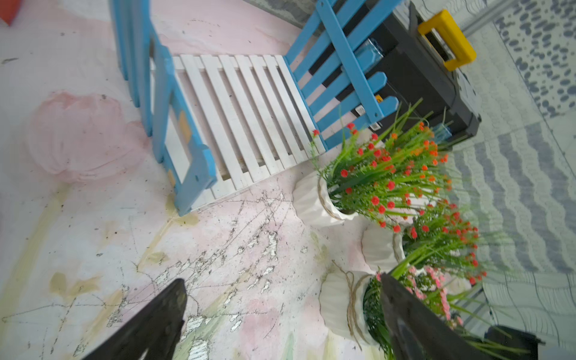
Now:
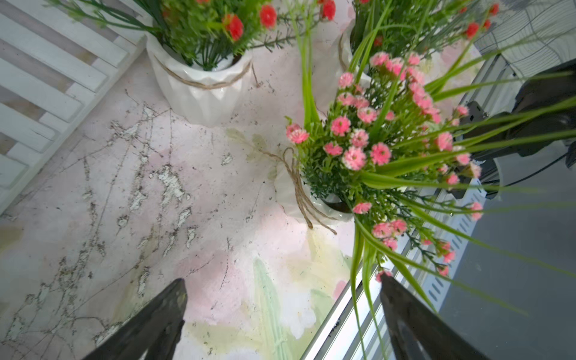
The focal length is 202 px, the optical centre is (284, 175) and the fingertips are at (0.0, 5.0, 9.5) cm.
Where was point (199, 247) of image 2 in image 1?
[266, 298]
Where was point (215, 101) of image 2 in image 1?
[327, 221]
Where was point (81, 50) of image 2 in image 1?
[276, 153]
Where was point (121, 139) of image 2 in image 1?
[263, 202]
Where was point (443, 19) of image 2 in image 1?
[457, 260]
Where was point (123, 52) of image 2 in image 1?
[291, 164]
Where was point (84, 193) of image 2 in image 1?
[233, 220]
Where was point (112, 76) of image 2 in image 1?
[280, 171]
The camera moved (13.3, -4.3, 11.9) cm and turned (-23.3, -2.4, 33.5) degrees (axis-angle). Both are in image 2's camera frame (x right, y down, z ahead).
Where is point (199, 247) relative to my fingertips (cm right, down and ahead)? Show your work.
In image 1: (266, 298)
Lens distortion: small
Corrected for the turn = (266, 298) rotated by (23.3, 2.4, -33.5) degrees = (316, 197)
Shift in x = 316 − 199 = 117 px
Pixels from centre = 316 − 284 = 32 px
Depth = (focal length × move right − pixels from centre × move ahead) / shift = (202 × 13.3 − 32 × 11.9) / 117 = (2686.6 − 380.8) / 117 = 2305.8 / 117 = 19.7 cm
Right of the camera ≈ -8.3 cm
Down from the camera ≈ 6.6 cm
From the fingertips = (right, down, depth) − fingertips = (-8.3, 6.6, 19.7) − (0.0, 5.0, 9.5) = (-8.3, 1.6, 10.2) cm
Is that point where the fingertips would close? no
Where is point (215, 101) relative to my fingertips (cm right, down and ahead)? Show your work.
In image 1: (327, 221)
Lens distortion: small
Corrected for the turn = (327, 221) rotated by (23.3, 2.4, -33.5) degrees = (331, 107)
Shift in x = 331 − 215 = 116 px
Pixels from centre = 331 − 284 = 47 px
Depth = (focal length × move right − pixels from centre × move ahead) / shift = (202 × 13.3 − 47 × 11.9) / 116 = (2686.6 − 559.3) / 116 = 2127.3 / 116 = 18.3 cm
Right of the camera ≈ -6.3 cm
Down from the camera ≈ -6.3 cm
From the fingertips = (right, down, depth) − fingertips = (-6.3, -6.3, 18.3) − (0.0, 5.0, 9.5) = (-6.3, -11.3, 8.8) cm
Is that point where the fingertips would close? no
